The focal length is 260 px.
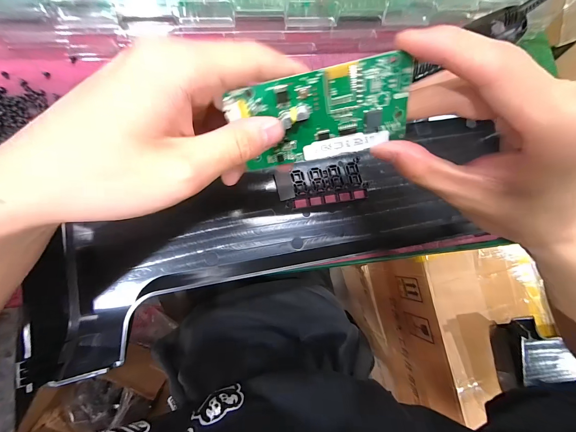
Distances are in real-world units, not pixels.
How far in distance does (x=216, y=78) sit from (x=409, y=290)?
1.978 ft

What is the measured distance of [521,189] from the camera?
0.124 m

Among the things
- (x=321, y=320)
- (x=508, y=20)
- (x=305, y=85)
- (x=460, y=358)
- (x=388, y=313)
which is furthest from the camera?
(x=388, y=313)

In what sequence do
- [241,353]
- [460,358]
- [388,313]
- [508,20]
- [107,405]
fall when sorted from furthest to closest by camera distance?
[107,405], [388,313], [460,358], [241,353], [508,20]

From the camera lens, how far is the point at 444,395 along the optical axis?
0.531 m

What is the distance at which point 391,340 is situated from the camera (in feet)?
2.370

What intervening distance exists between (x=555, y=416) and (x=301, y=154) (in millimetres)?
302

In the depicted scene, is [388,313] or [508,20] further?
[388,313]

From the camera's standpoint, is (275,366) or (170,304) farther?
(170,304)

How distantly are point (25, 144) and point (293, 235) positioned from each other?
192mm

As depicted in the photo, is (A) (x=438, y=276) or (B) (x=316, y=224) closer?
(B) (x=316, y=224)

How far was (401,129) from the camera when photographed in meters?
0.147

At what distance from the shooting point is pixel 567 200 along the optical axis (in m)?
0.122

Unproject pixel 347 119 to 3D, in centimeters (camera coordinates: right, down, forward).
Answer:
(3.3, -5.4, 14.3)

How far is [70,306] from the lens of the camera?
0.219 m

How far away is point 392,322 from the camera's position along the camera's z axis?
69.0 cm

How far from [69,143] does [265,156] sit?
3.61 inches

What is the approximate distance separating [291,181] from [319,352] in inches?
10.91

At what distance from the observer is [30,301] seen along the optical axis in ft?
0.608

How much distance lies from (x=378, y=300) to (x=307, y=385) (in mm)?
510

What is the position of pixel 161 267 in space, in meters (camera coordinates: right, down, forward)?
(-0.114, 0.047, 0.234)

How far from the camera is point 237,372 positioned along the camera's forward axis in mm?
343

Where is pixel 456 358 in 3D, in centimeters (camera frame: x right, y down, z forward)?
(32.9, 27.8, 50.4)
